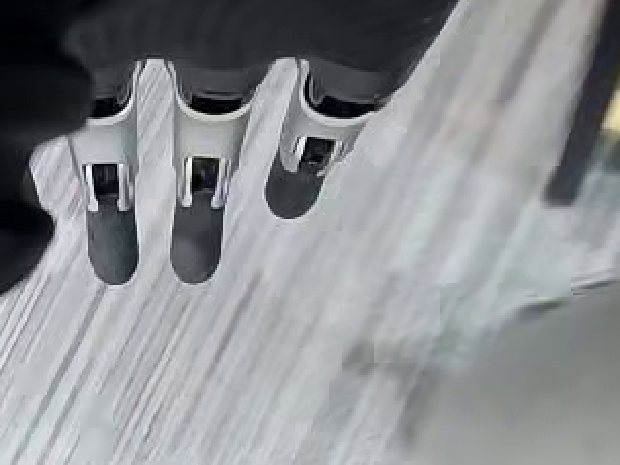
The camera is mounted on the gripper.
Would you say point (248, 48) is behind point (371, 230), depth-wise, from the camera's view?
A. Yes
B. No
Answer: B.
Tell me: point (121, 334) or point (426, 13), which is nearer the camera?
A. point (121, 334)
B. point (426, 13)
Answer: B.
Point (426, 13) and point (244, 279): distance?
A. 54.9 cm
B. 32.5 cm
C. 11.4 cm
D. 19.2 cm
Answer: A.
